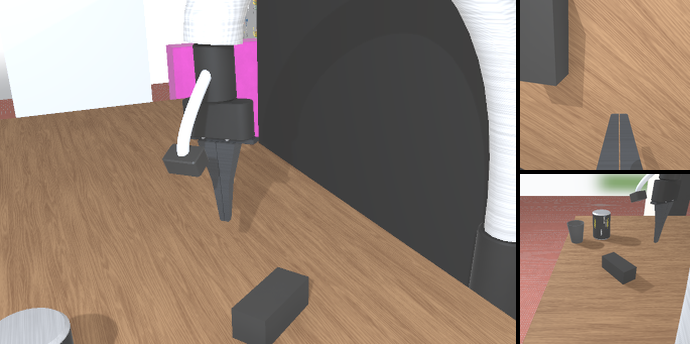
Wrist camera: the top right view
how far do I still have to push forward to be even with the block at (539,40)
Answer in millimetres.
57 mm
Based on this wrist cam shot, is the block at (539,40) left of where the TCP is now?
yep
